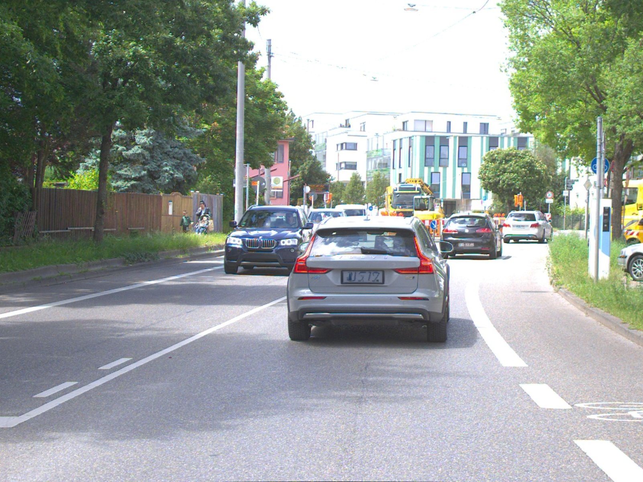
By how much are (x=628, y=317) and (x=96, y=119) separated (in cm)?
2482

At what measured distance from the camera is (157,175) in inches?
2333

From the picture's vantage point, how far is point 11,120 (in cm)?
3430

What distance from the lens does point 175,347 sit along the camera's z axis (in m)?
15.4

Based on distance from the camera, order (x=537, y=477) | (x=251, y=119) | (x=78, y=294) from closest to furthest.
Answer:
1. (x=537, y=477)
2. (x=78, y=294)
3. (x=251, y=119)

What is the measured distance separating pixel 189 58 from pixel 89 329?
18491 mm

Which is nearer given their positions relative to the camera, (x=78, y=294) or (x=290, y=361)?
(x=290, y=361)

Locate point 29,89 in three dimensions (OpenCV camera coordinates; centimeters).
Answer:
(-766, -395, 3619)

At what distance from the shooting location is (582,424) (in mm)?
10067

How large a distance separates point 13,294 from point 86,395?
43.7 ft

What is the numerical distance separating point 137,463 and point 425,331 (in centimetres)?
771

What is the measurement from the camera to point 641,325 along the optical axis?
57.8 ft

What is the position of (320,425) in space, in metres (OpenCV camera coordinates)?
(0.00, 1.32, 9.96)

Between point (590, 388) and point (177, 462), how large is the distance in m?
4.90

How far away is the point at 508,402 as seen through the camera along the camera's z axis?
1143cm

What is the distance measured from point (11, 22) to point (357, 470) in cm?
2127

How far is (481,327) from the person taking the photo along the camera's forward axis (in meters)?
18.4

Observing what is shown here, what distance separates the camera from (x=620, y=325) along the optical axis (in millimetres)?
18484

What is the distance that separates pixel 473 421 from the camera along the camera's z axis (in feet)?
33.4

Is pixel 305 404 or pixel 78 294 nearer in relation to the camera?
pixel 305 404

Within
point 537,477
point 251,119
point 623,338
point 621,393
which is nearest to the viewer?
point 537,477

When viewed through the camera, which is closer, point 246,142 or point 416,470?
point 416,470

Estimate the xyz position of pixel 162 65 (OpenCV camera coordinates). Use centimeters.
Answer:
(-380, -417, 3293)
